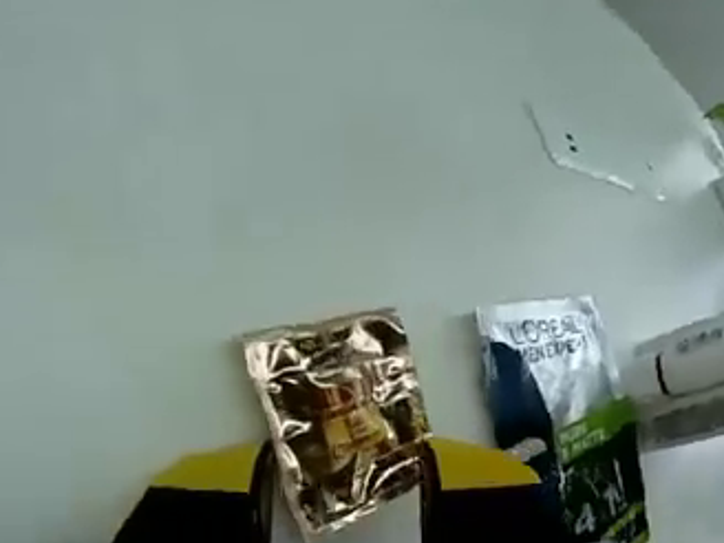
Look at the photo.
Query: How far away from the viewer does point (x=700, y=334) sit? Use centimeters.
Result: 19.6
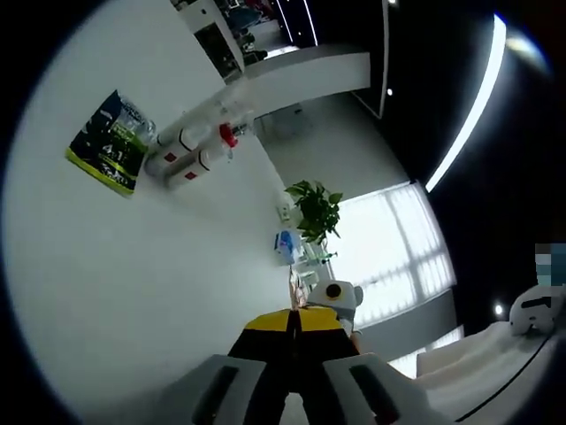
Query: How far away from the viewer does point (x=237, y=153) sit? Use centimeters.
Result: 64.3
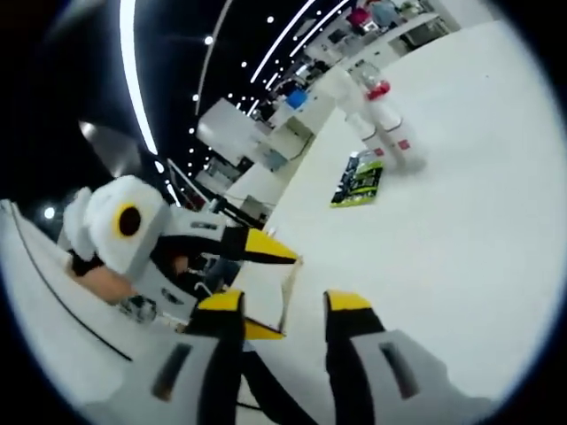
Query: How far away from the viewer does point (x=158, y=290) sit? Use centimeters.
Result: 11.2
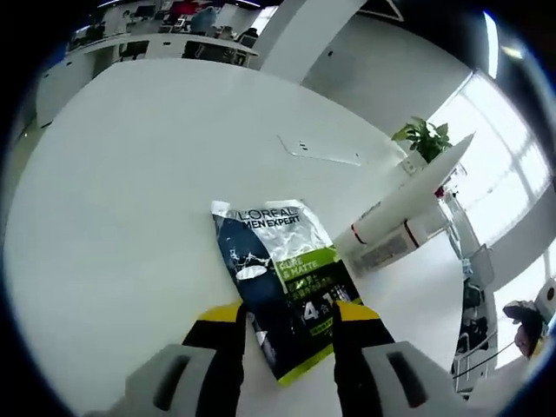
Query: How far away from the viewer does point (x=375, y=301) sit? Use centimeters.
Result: 18.8
